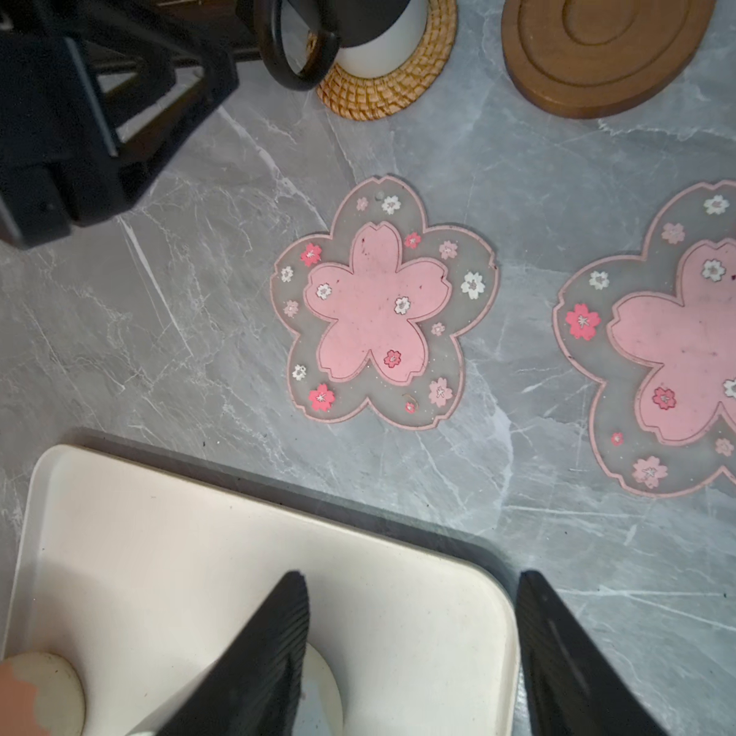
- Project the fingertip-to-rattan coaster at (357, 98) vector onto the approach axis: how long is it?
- about 25.9 cm
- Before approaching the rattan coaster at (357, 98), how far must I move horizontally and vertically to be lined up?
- left: 3.2 cm / up: 10.7 cm
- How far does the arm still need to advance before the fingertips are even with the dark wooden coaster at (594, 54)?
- about 21.4 cm
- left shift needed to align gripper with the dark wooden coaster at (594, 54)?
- no
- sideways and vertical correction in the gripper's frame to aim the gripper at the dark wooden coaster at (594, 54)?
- right: 10.6 cm / up: 12.4 cm
